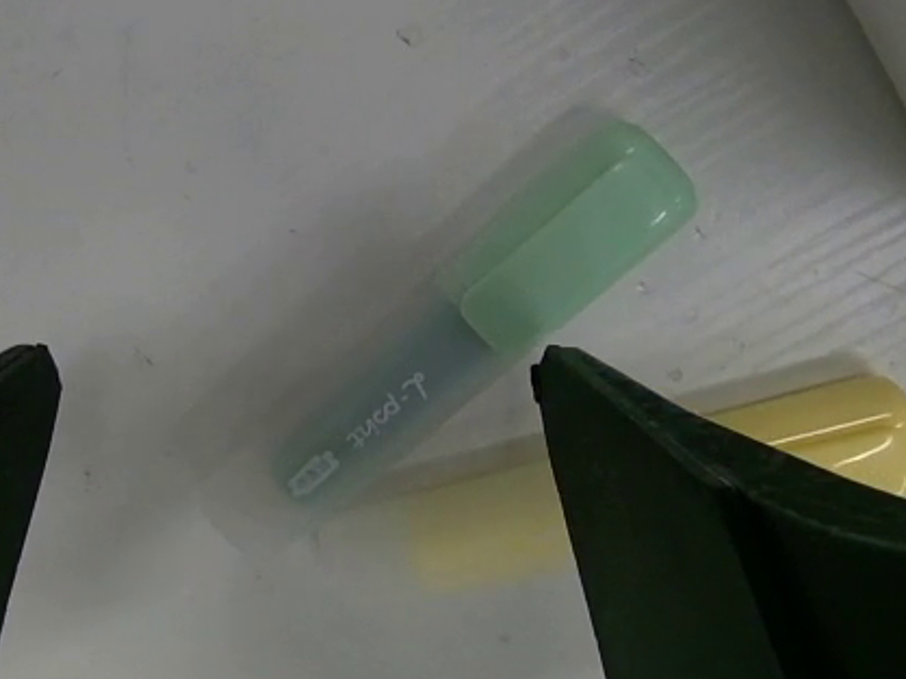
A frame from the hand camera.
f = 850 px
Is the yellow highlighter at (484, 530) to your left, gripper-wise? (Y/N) N
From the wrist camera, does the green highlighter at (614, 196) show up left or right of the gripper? Right, that's it.
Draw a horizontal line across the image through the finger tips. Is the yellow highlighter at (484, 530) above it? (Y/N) N.
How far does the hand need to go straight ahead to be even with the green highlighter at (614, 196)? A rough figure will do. Around 2 centimetres forward.
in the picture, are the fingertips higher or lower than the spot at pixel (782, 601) In the picture, the fingertips appear higher than the spot at pixel (782, 601).
